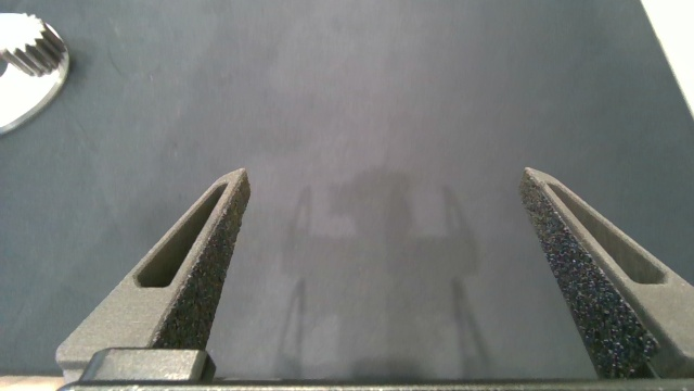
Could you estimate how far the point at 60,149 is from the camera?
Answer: About 27.9 cm.
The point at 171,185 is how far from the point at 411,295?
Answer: About 19.1 cm.
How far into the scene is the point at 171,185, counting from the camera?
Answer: About 26.3 cm.
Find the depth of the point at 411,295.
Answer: About 22.6 cm.
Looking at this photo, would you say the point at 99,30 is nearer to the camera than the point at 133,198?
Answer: No.
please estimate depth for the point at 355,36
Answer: About 31.9 cm.
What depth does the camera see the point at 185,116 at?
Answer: About 28.8 cm.
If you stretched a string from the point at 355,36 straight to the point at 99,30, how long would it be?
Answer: About 24.3 cm.
